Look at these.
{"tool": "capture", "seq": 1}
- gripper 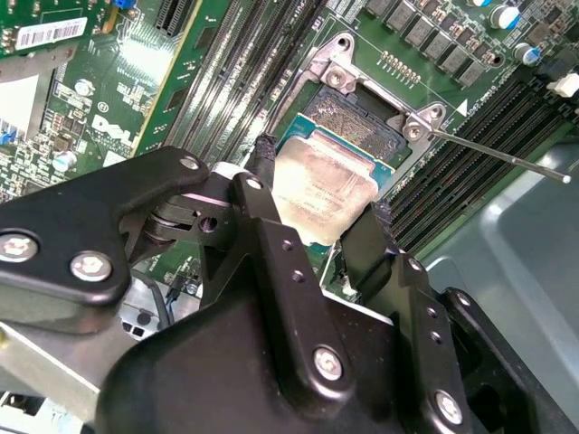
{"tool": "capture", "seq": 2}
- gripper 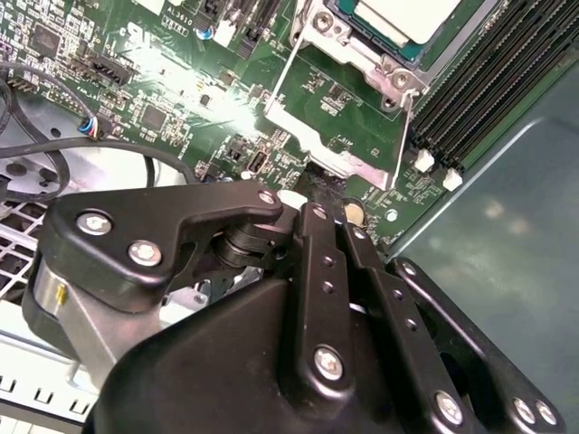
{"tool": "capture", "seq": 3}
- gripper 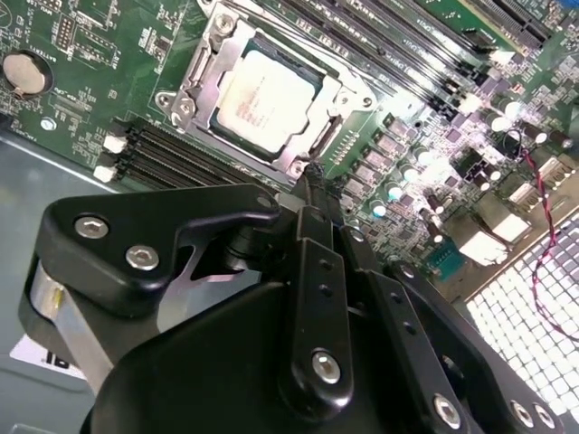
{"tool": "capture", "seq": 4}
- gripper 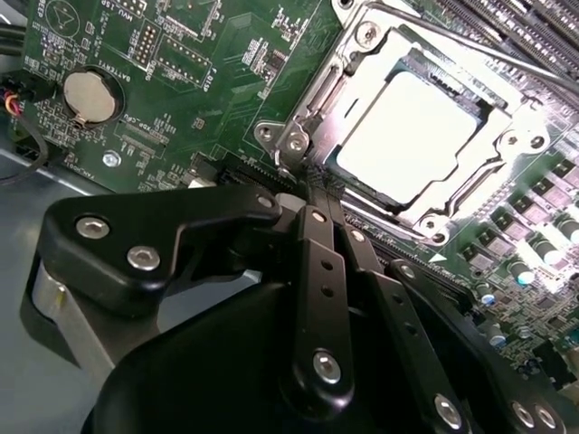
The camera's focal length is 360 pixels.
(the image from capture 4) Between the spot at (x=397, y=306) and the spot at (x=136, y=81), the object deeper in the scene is the spot at (x=136, y=81).
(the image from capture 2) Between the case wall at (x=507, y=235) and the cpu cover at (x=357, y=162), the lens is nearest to the case wall.
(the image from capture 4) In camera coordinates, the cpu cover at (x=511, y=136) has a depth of 0.137 m.
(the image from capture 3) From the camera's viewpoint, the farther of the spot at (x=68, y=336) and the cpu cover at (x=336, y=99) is the cpu cover at (x=336, y=99).
